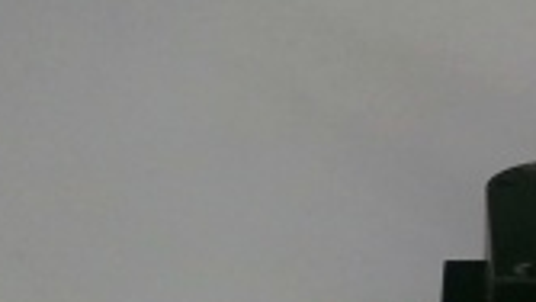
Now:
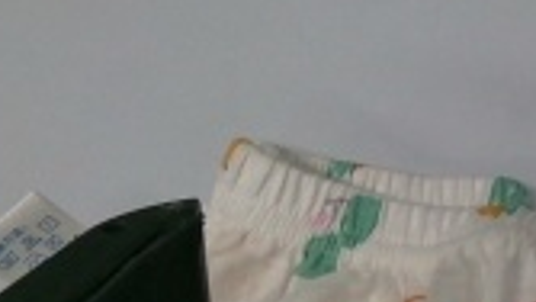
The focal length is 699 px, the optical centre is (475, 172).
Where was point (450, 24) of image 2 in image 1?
out of view
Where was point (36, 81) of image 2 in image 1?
out of view
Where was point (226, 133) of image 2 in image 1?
out of view
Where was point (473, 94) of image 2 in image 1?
out of view
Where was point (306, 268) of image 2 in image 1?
out of view
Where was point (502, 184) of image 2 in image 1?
out of view
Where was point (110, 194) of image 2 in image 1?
out of view
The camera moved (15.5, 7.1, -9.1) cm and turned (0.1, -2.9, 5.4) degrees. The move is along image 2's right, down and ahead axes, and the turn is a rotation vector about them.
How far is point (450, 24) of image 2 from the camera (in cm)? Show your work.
Match in image 1: out of view, so can't triangulate
Estimated depth ~ 23.4 cm
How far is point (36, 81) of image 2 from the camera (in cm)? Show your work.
Match in image 1: out of view, so can't triangulate
Estimated depth ~ 26.5 cm
